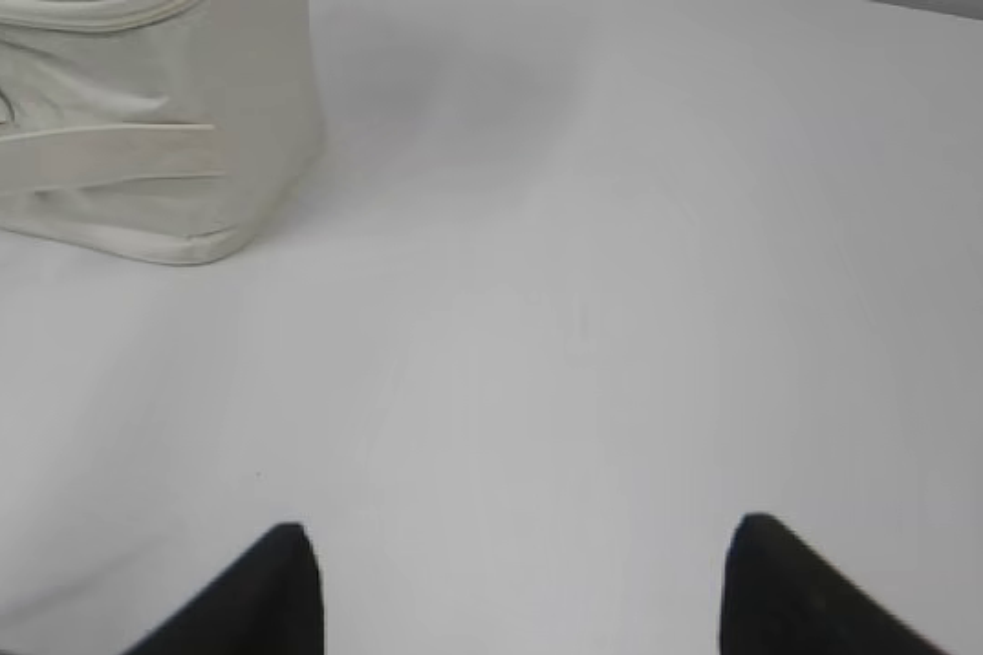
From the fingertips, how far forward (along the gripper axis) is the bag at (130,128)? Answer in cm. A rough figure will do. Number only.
28
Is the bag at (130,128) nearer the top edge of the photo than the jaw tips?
yes
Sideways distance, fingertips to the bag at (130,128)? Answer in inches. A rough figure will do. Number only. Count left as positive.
+6
